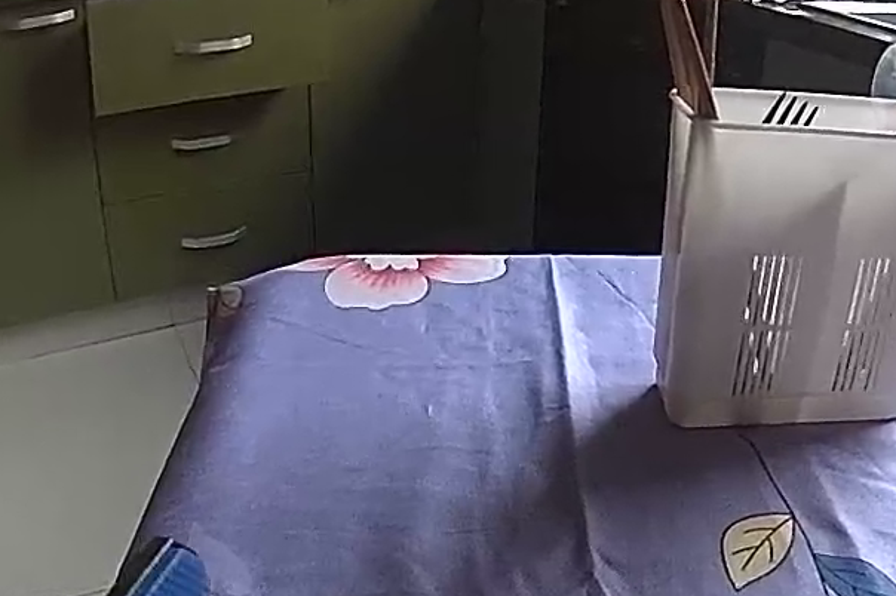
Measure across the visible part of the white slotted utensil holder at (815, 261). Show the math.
True span ≈ 16.4 cm
Edges: (804, 420), (828, 97)
Apparent span = sqrt((828 - 804)^2 + (420 - 97)^2) = 324 px
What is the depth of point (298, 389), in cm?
46.4
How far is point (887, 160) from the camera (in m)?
0.392
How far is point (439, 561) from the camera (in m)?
0.358
